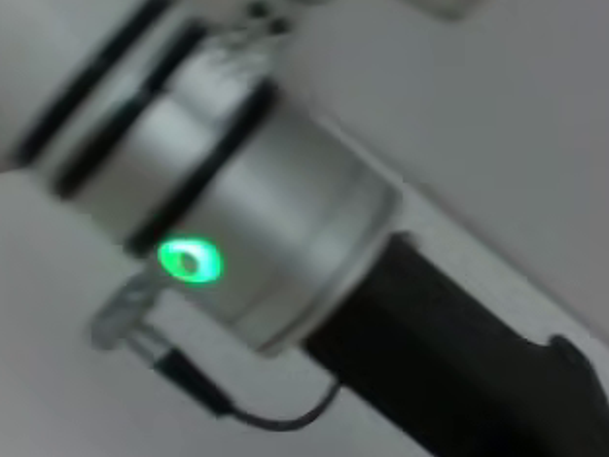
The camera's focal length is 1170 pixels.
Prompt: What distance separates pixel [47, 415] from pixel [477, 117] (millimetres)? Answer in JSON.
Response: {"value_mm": 278}

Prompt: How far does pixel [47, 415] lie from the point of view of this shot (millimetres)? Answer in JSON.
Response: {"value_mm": 568}

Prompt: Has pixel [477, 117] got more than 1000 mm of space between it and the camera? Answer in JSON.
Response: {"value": false}

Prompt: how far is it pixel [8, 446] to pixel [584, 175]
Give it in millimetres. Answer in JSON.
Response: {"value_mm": 311}

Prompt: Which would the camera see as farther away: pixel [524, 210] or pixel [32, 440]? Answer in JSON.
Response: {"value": "pixel [524, 210]"}

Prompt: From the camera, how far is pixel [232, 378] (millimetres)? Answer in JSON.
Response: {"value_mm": 593}

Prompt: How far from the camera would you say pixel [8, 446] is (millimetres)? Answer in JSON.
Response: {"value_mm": 551}

